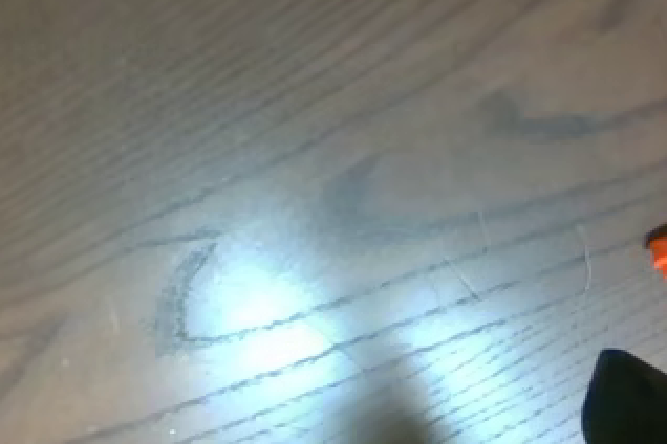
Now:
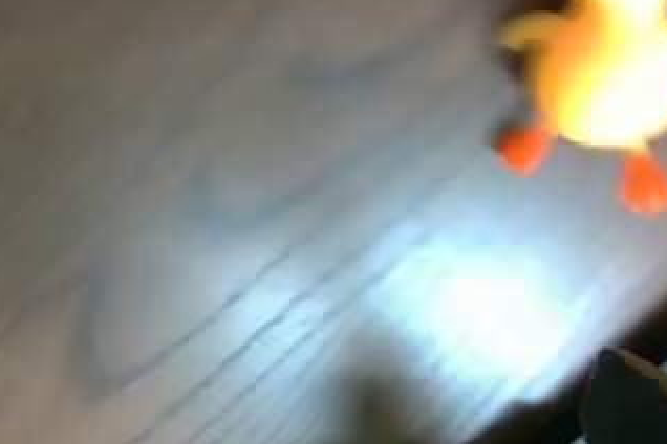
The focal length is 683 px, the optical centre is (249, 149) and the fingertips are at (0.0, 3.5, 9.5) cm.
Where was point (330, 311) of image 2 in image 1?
[425, 345]
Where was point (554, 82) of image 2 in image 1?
out of view
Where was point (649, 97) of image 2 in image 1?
out of view
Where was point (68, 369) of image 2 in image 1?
[153, 314]
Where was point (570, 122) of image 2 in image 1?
out of view
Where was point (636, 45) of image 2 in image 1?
out of view
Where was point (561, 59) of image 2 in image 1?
out of view
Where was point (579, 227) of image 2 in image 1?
out of view
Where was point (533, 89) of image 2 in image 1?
out of view
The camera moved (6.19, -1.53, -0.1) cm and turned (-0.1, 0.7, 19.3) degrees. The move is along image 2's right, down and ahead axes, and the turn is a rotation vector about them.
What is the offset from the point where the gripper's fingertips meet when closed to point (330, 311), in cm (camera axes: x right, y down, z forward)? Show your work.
Match in image 1: (425, 345)
Lens distortion: small
With the camera's turn undone = (425, 345) rotated by (0.1, -0.7, -19.3) degrees = (471, 276)
Disparity in x = 471 - 330 = 141 px
Pixels from centre = 471 - 249 = 222 px
Depth = (focal length · move right - pixels from centre · move ahead) / disparity = (683 · 6.19 - 222 · (-0.1)) / 141 = (4227.77 - (-22.2)) / 141 = 4249.97 / 141 = 30.1 cm
Right of the camera = (x - centre x) · depth / focal length = (330 - 249) · 30.1 / 683 = 3.6 cm
Down from the camera = (y - centre y) · depth / focal length = (311 - 149) · 30.1 / 683 = 7.1 cm
From the fingertips = (right, down, depth) - fingertips = (3.6, 7.1, 30.1) - (0.0, 3.5, 9.5) = (3.6, 3.6, 20.6) cm
Between the fingers? no
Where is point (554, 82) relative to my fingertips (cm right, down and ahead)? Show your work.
Match in image 1: out of view, so can't triangulate
Depth ≈ 24.6 cm
Right of the camera = (x - centre x) · depth / focal length = (554 - 249) · 24.6 / 683 = 11.0 cm
Down from the camera = (y - centre y) · depth / focal length = (82 - 149) · 24.6 / 683 = -2.4 cm
From the fingertips = (right, down, depth) - fingertips = (11.0, -2.4, 24.6) - (0.0, 3.5, 9.5) = (11.0, -5.9, 15.1) cm
Between the fingers? no
